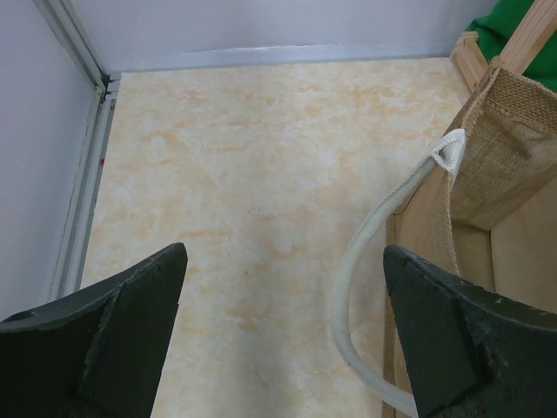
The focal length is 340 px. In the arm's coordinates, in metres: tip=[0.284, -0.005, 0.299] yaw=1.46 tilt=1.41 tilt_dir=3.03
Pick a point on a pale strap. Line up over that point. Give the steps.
Pale strap: at (447, 152)
Where the gripper would land: (288, 352)
Error right in the image ≈ 0.106 m
Error up in the image ≈ 0.086 m
Image right, in the arm's axes = (cos(yaw), sin(yaw)) = (cos(1.46), sin(1.46)) = (0.111, 0.994)
Image up, in the arm's axes = (-sin(yaw), cos(yaw)) = (-0.994, 0.111)
Move = error right × image right + error up × image up = 0.106 × (0.111, 0.994) + 0.086 × (-0.994, 0.111) = (-0.074, 0.115) m
New position = tip + move = (0.284, -0.005) + (-0.074, 0.115) = (0.210, 0.110) m
Distance to move = √((-0.074)² + 0.115²) = 0.137 m
Lined up to begin with (within 0.02 m)? 0.137 ≥ 0.02, so no
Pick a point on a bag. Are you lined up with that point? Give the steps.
Bag: at (474, 211)
Where the gripper would land: (288, 352)
Error right in the image ≈ 0.210 m
Error up in the image ≈ 0.135 m
Image right, in the arm's axes = (cos(yaw), sin(yaw)) = (cos(1.46), sin(1.46)) = (0.111, 0.994)
Image up, in the arm's axes = (-sin(yaw), cos(yaw)) = (-0.994, 0.111)
Move = error right × image right + error up × image up = 0.210 × (0.111, 0.994) + 0.135 × (-0.994, 0.111) = (-0.111, 0.224) m
New position = tip + move = (0.284, -0.005) + (-0.111, 0.224) = (0.173, 0.219) m
Distance to move = √((-0.111)² + 0.224²) = 0.250 m
Lined up (within 0.02 m)? 0.250 ≥ 0.02, so no
